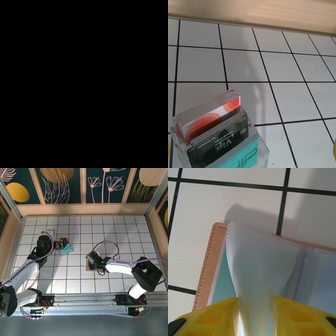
Question: Up or down in the image to point at the teal card at (236, 166)? Reply in plain English.
Answer: Seen from the hand camera, aiming at the teal card at (236, 166) calls for a shift down.

Question: Is the red-orange card at (215, 111) on the gripper's right or left side? Reply in plain English.
Answer: Relative to my fingers, the red-orange card at (215, 111) is on my left.

Question: What is the distance that the fingertips are from the black card at (220, 142), in m? Reply in plain English.
Answer: The black card at (220, 142) is located 0.146 m from the end effector's fingertips.

Question: Left or right of the gripper: the teal card at (236, 166)? Reply in plain English.
Answer: To grasp the teal card at (236, 166), the jaws have to slide left.

Question: Quick check: fingertips to the red-orange card at (215, 111), along the approach axis, how far, in m? Reply in plain English.
Answer: The forward distance from the fingertips along the gripper's axis to the red-orange card at (215, 111) is 0.112 m.

Question: Tell me the distance from the camera to the teal card at (236, 166). Give it in m. Reply in plain English.
Answer: The photo places the teal card at (236, 166) at a depth of 0.226 m.

